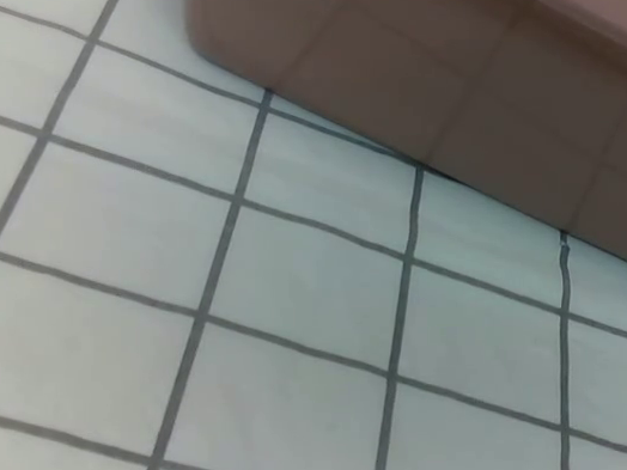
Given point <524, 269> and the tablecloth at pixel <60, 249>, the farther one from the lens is point <524, 269>.
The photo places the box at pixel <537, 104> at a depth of 288 millimeters.
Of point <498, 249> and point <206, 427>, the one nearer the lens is point <206, 427>.
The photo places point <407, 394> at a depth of 275 millimeters.
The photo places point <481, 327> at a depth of 298 millimeters.
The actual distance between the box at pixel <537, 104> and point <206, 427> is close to 121 millimeters.
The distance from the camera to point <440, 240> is 315 millimeters.
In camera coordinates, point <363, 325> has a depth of 285 millimeters.
